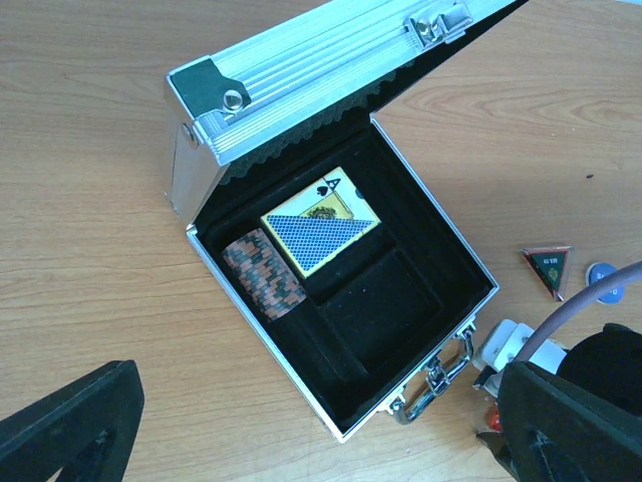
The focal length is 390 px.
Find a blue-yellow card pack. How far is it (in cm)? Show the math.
Location: (324, 218)
Edges: (300, 192), (342, 249)
Span in the image = √((342 − 300)² + (249 − 192)²) = 71 px
Real span ≈ 6.3 cm
Depth = focal length × real span / span in the image = 390 × 6.3 / 71 = 34.6 cm
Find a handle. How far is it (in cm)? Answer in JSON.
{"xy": [439, 376], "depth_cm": 35.3}
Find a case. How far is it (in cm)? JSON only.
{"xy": [268, 112], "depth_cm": 12.3}
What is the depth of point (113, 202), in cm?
33.1
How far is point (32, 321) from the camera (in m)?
0.30
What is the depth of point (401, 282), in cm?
36.3
